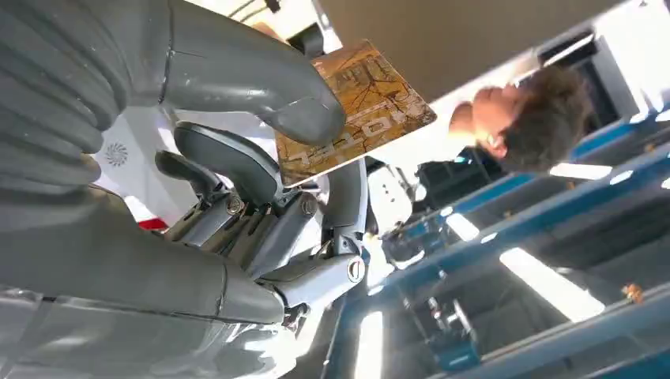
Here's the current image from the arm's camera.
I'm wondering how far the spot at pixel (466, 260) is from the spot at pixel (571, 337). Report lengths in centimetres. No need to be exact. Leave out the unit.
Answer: 175
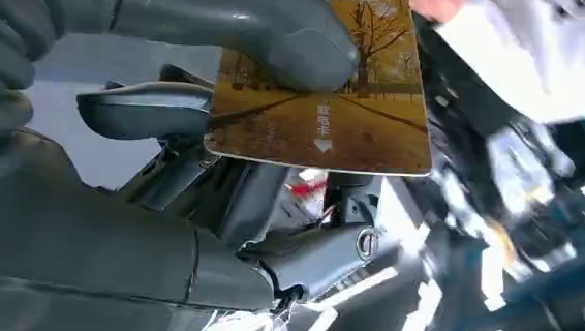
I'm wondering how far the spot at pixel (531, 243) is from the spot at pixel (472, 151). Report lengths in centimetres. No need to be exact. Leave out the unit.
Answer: 48
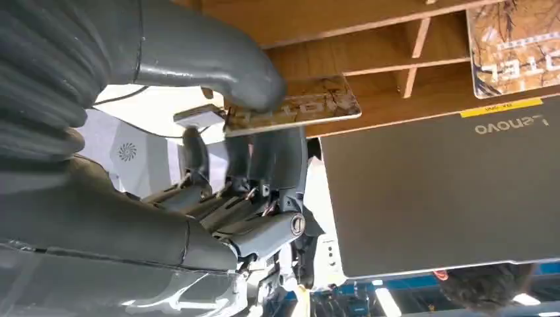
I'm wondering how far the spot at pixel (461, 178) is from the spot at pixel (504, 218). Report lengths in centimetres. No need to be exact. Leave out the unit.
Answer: 4
